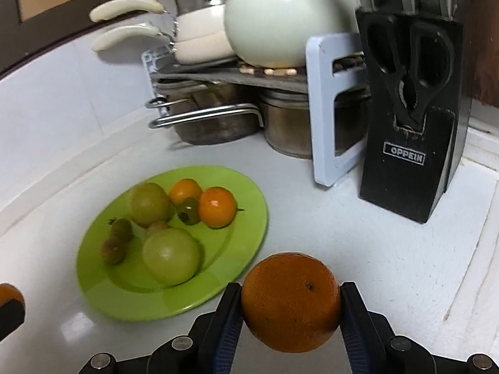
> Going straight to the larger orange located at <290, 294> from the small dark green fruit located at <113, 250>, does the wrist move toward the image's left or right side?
Right
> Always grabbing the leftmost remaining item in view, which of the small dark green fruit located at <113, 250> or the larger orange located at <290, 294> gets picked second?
The larger orange
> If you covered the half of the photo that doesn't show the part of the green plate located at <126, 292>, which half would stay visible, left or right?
Left
